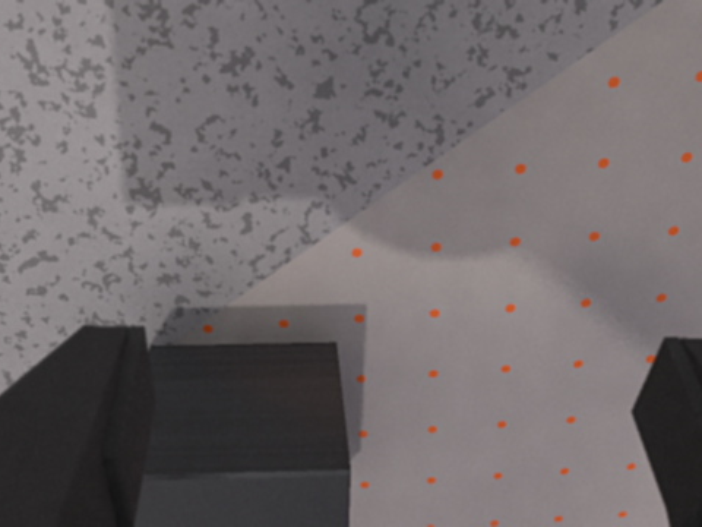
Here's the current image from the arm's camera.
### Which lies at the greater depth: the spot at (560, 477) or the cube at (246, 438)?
The spot at (560, 477) sits farther back.

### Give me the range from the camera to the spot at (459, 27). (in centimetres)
Depth: 16 cm.

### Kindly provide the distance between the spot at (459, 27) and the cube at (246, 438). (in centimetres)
The distance is about 9 cm.

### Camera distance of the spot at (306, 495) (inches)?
It's roughly 6 in from the lens.

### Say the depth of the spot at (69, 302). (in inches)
Its depth is about 7 in.

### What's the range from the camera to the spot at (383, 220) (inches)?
Looks like 7 in.

